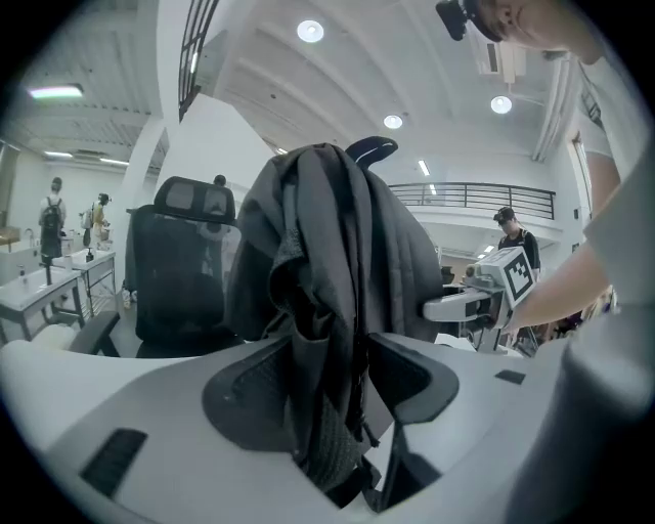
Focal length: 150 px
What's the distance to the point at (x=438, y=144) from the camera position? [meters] 3.733 m
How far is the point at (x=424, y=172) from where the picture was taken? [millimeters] 5197 mm
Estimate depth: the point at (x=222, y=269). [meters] 0.604 m
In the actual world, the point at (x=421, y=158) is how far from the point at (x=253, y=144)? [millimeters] 5643 mm
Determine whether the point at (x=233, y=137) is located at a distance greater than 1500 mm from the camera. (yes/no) yes
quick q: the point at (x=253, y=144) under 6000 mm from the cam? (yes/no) yes
